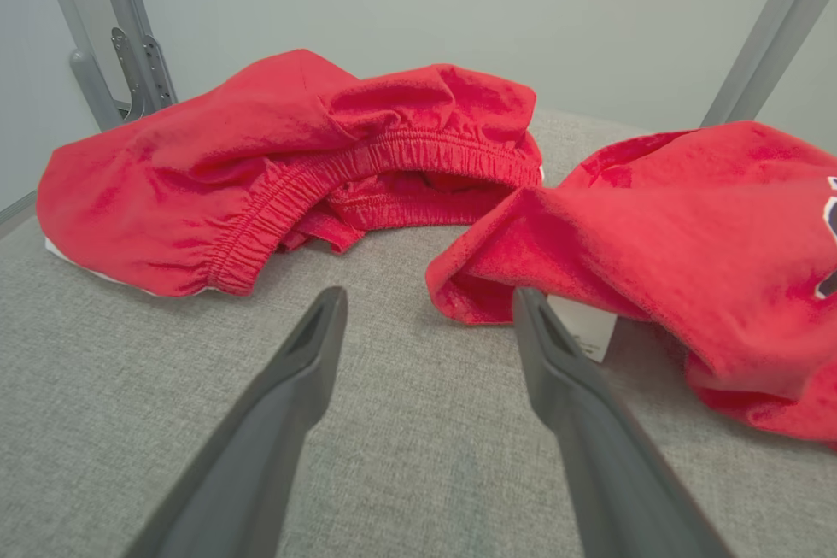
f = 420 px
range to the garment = 13.6cm.
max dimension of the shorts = 24.7cm.
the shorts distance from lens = 18.5cm.
